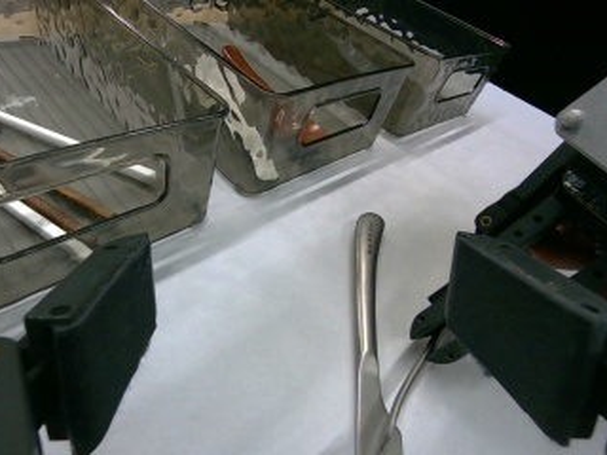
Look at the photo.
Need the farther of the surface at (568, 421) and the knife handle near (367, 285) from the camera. the knife handle near (367, 285)
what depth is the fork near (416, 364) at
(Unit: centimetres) 21.8 cm
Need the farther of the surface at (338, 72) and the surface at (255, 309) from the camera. the surface at (338, 72)
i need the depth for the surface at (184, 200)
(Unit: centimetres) 21.6 cm
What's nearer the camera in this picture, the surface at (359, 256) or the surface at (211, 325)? the surface at (211, 325)
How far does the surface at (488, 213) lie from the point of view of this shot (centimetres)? 20.4 cm
